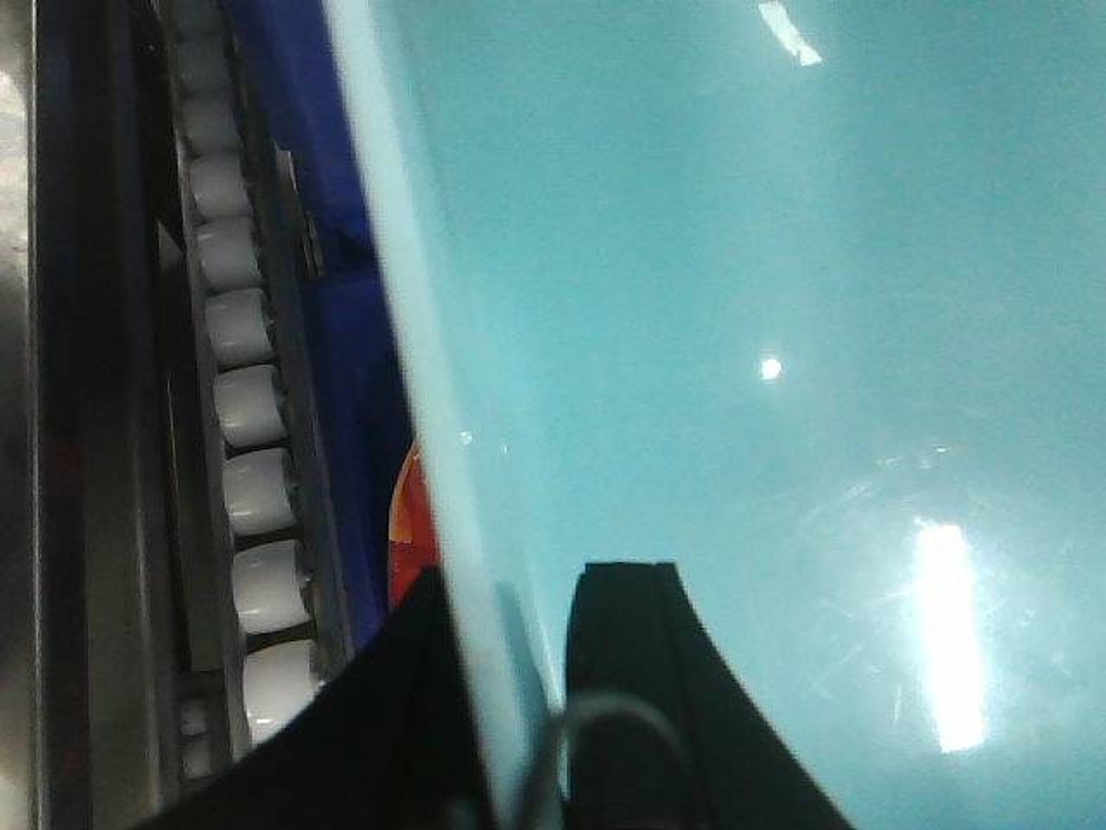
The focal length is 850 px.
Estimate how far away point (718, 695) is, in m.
0.084
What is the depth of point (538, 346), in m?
0.189
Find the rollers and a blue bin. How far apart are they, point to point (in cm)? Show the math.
Rollers: pixel (249, 407), depth ≈ 33.6 cm
Blue bin: pixel (728, 344), depth ≈ 19.1 cm
Difference in the image plane ≈ 15.5 cm
Depth difference = 33.6 - 19.1 = 14.5 cm
Distance = sqrt(difference in the image plane^2 + depth difference^2) = sqrt(15.5^2 + 14.5^2) = 21.2 cm
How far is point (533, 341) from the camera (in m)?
0.189
